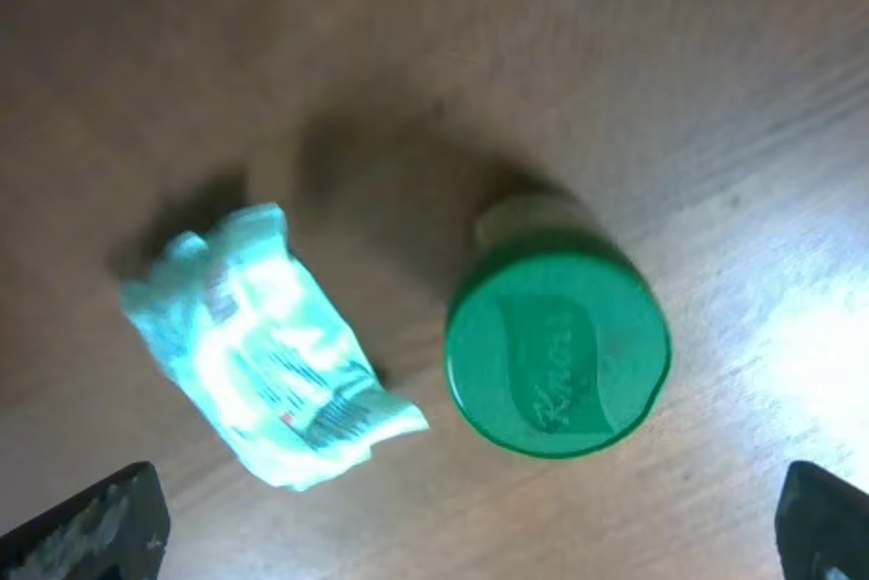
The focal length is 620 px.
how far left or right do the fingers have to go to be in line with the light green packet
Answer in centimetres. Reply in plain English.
Probably 8.6 centimeters to the left.
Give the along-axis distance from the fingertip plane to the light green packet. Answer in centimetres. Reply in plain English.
12.7 centimeters.
